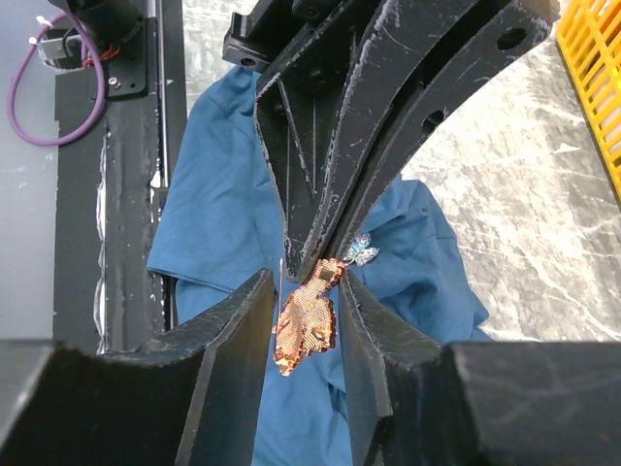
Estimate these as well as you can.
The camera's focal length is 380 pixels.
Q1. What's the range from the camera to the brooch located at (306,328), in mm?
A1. The camera is 140 mm from the brooch located at (306,328).

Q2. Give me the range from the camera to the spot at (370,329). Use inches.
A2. It's 3.4 in away.

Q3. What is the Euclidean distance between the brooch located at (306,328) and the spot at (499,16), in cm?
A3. About 11.3 cm.

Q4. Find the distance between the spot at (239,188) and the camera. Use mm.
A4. It's roughly 403 mm from the lens.

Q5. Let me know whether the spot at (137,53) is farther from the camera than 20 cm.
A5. yes

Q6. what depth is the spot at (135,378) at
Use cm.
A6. Looks like 4.5 cm.

